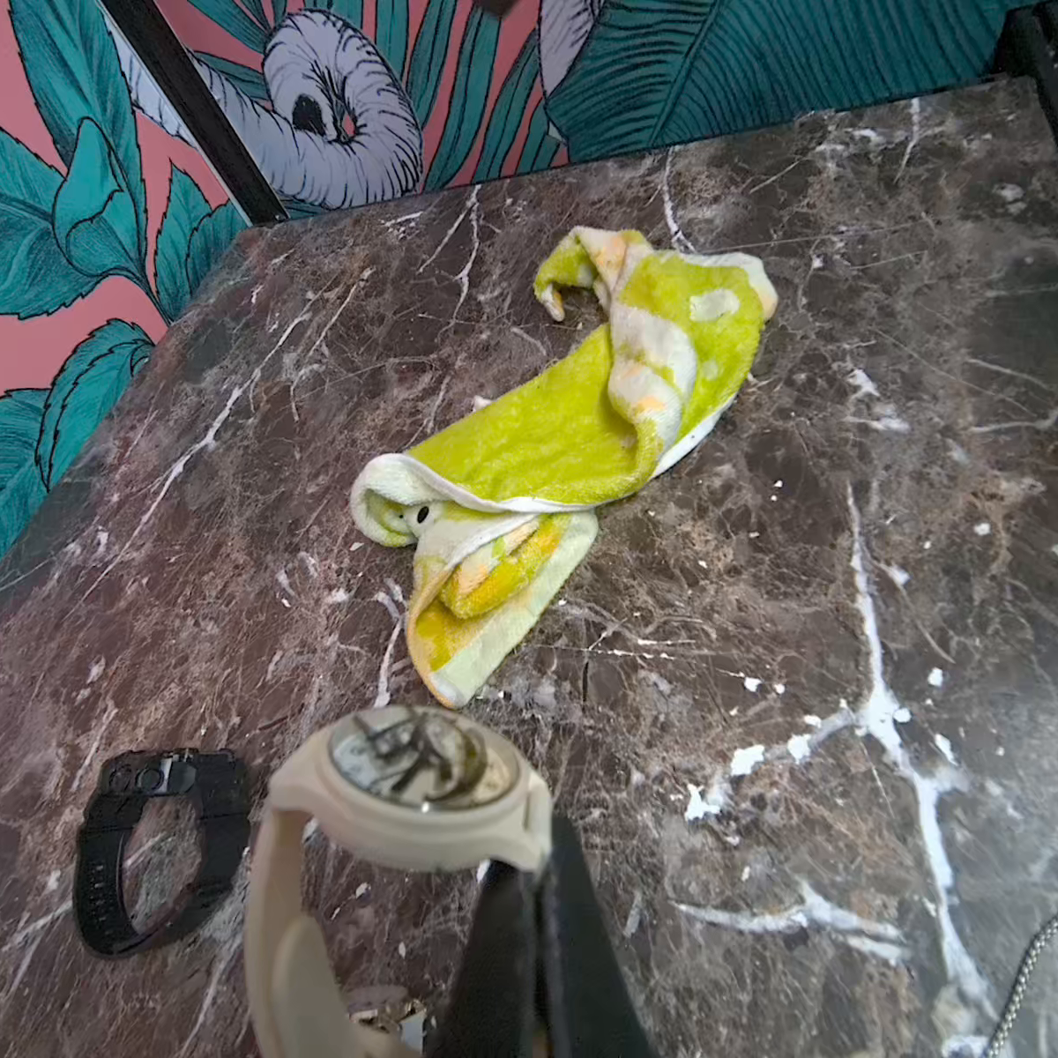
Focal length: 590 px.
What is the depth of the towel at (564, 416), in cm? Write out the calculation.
Real size ~ 24.4 cm
Edges: (412, 592), (705, 255)
Apparent size = sqrt((705 - 412)**2 + (592 - 255)**2) = 447 px
Distance = focal length * real size / apparent size = 590 * 24.4 / 447 = 32.2 cm
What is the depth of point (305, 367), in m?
0.474
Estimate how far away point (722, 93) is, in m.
0.517
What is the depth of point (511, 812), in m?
0.085
